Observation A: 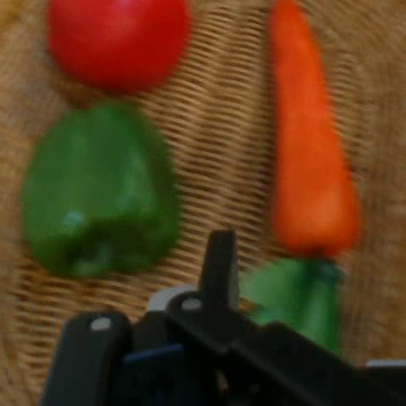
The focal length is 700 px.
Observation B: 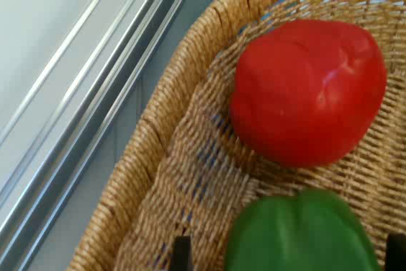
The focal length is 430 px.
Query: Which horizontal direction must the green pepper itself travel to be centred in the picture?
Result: left
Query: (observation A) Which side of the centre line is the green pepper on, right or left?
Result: left
